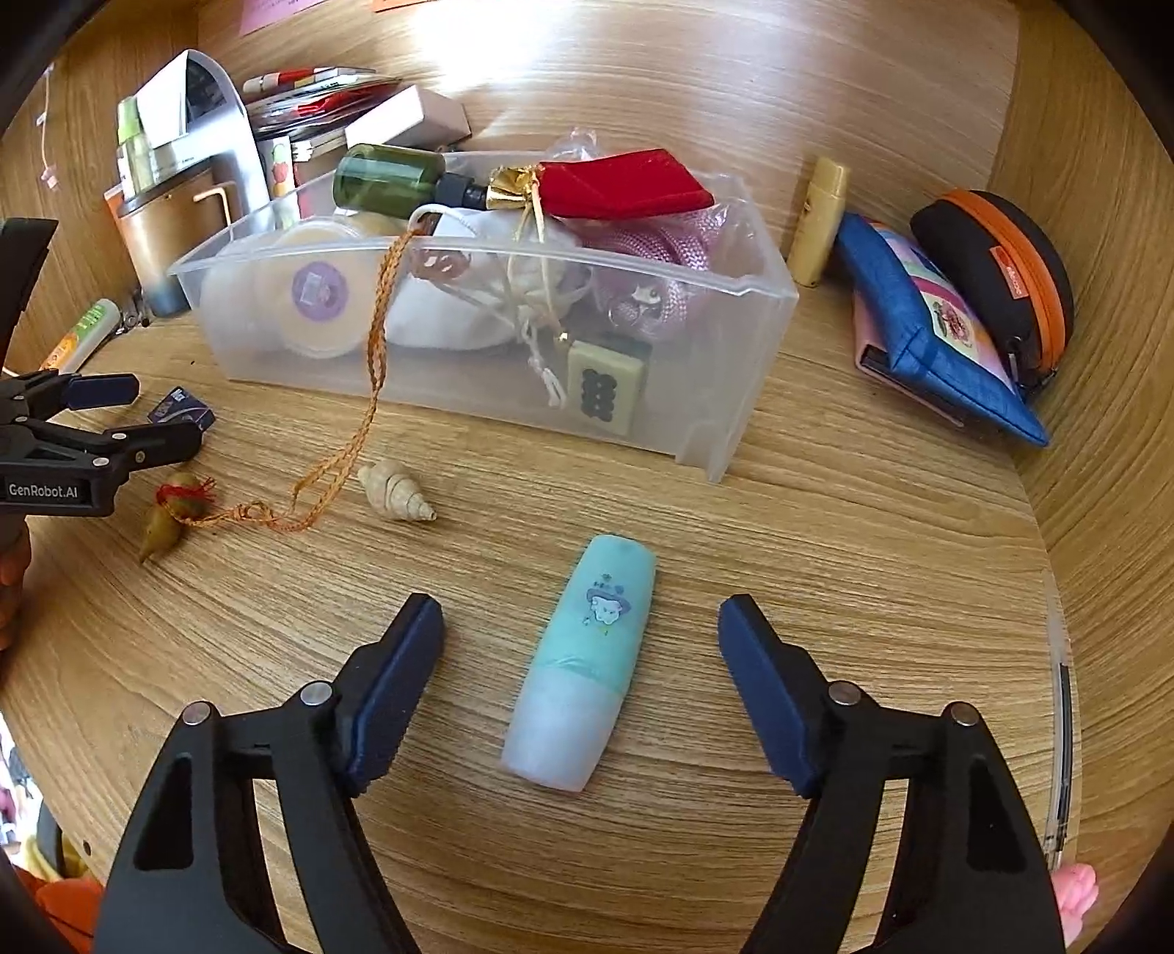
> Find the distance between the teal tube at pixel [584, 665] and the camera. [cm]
10
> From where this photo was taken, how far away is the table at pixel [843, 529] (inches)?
6
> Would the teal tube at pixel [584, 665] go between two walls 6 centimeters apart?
yes
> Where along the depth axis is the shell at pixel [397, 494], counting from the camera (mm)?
133
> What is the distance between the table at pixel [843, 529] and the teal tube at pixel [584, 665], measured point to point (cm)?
11
